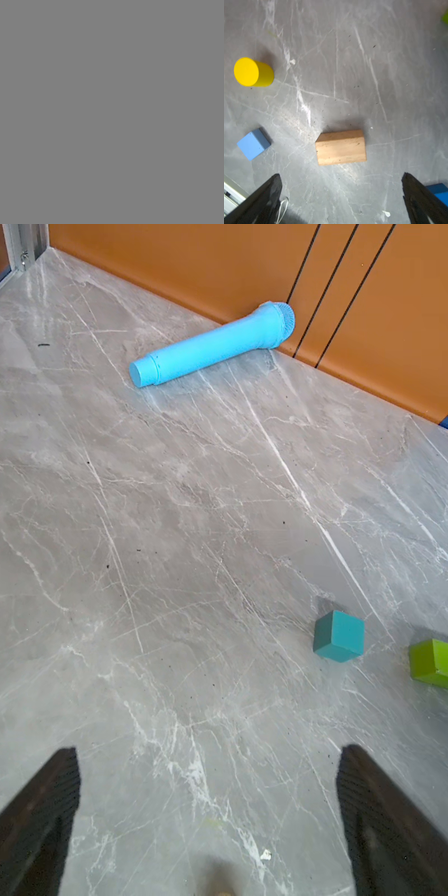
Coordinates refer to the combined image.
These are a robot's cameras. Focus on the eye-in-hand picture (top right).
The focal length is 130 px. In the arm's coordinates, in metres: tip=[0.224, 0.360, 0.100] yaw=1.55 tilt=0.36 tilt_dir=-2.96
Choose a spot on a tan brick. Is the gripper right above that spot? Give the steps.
Tan brick: at (340, 147)
Where the gripper would land: (344, 147)
Gap right in the picture ≈ -0.005 m
Gap up in the picture ≈ 0.000 m
Picture right, in the arm's axes = (cos(yaw), sin(yaw)) = (cos(1.55), sin(1.55)) = (0.021, 1.000)
Picture up, in the arm's axes = (-sin(yaw), cos(yaw)) = (-1.000, 0.021)
Move = gap right * picture right + gap up * picture up = -0.005 * (0.021, 1.000) + 0.000 * (-1.000, 0.021) = (0.000, -0.005) m
Target = tip + move = (0.224, 0.360) + (0.000, -0.005) = (0.224, 0.355) m
Length of the move = sqrt(0.000^2 + (-0.005)^2) = 0.005 m
Lined up (within 0.02 m)? 0.005 < 0.02, so yes
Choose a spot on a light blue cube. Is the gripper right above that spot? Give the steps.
Light blue cube: at (253, 144)
Where the gripper would land: (344, 147)
Gap right in the picture ≈ -0.124 m
Gap up in the picture ≈ -0.005 m (as if seen from straight overhead; perspective puts the point's pixel above the landing spot)
Picture right, in the arm's axes = (cos(yaw), sin(yaw)) = (cos(1.55), sin(1.55)) = (0.021, 1.000)
Picture up, in the arm's axes = (-sin(yaw), cos(yaw)) = (-1.000, 0.021)
Move = gap right * picture right + gap up * picture up = -0.124 * (0.021, 1.000) + (-0.005) * (-1.000, 0.021) = (0.002, -0.124) m
Target = tip + move = (0.224, 0.360) + (0.002, -0.124) = (0.226, 0.236) m
Length of the move = sqrt(0.002^2 + (-0.124)^2) = 0.124 m
Lined up (within 0.02 m)? 0.124 >= 0.02, so no
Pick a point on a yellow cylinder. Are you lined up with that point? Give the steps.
Yellow cylinder: at (252, 71)
Where the gripper would land: (344, 147)
Gap right in the picture ≈ -0.106 m
Gap up in the picture ≈ 0.084 m
Picture right, in the arm's axes = (cos(yaw), sin(yaw)) = (cos(1.55), sin(1.55)) = (0.021, 1.000)
Picture up, in the arm's axes = (-sin(yaw), cos(yaw)) = (-1.000, 0.021)
Move = gap right * picture right + gap up * picture up = -0.106 * (0.021, 1.000) + 0.084 * (-1.000, 0.021) = (-0.086, -0.104) m
Target = tip + move = (0.224, 0.360) + (-0.086, -0.104) = (0.138, 0.256) m
Length of the move = sqrt((-0.086)^2 + (-0.104)^2) = 0.135 m
Lined up (within 0.02 m)? 0.135 >= 0.02, so no
